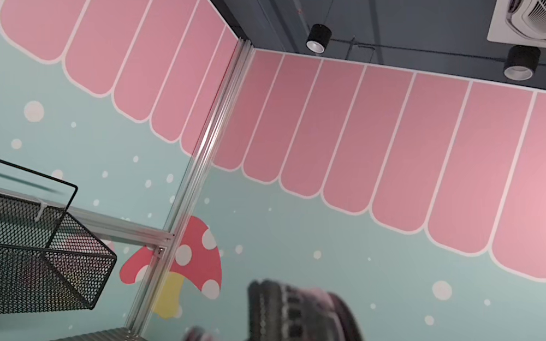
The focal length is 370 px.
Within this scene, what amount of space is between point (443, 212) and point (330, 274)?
23.8 centimetres

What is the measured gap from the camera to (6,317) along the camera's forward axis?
1.906ft

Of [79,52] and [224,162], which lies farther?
[224,162]

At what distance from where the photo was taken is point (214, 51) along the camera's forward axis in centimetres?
89.5

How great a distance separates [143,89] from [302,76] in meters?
0.37

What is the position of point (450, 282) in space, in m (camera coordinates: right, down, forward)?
(0.312, 0.187, 0.663)

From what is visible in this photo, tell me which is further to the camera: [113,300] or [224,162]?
[224,162]

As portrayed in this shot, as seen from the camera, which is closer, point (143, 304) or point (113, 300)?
point (113, 300)

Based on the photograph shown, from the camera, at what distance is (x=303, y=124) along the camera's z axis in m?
0.86

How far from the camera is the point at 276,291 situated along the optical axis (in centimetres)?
7.3

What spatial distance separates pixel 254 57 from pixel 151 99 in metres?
0.32

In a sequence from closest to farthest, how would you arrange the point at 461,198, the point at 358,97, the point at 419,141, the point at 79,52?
the point at 79,52 → the point at 461,198 → the point at 419,141 → the point at 358,97

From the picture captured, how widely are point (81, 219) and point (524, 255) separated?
0.77 metres

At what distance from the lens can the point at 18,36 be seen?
510 mm

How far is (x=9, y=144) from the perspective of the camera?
1.731 ft

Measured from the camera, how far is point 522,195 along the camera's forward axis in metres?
0.67

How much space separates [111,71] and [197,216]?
376mm

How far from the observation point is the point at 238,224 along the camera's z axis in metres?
0.84

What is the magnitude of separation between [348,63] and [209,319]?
627mm

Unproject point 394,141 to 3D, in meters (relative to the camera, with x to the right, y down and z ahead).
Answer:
(0.246, -0.054, 0.770)

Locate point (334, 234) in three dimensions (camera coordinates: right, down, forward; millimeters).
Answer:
(125, 125, 756)

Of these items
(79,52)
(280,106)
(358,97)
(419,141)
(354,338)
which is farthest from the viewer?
(280,106)

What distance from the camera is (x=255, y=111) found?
0.92m
